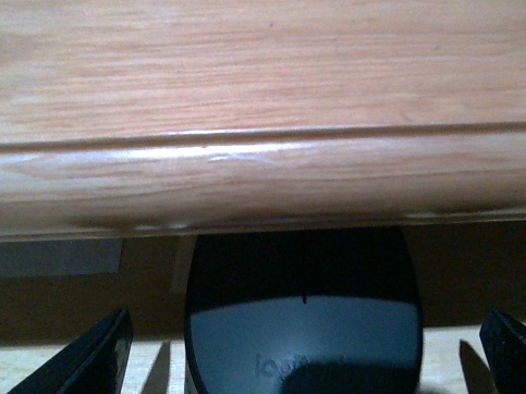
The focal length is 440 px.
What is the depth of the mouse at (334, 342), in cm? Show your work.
True span: about 5.4 cm
Endpoints: (186, 349), (422, 339)
Apparent span = sqrt((422 - 186)^2 + (349 - 339)^2) = 236 px
Distance = focal length * true span / apparent span = 440 * 5.4 / 236 = 10.1 cm
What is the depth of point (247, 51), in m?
0.075
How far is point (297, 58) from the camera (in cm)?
7.3
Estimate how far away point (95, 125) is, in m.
0.065
